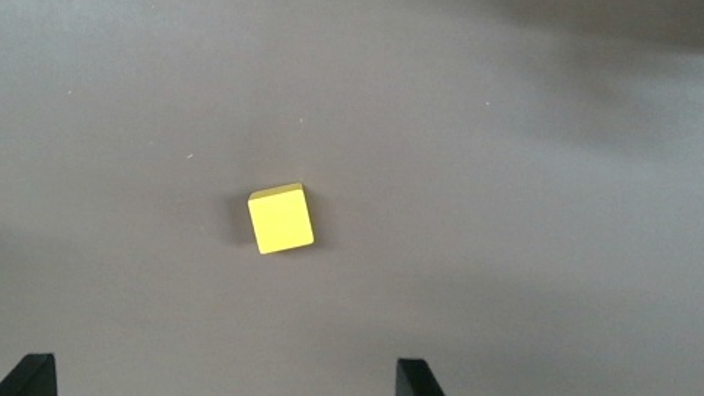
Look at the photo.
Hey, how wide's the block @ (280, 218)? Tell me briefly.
To grasp the block @ (280, 218), the gripper must open about 0.053 metres.
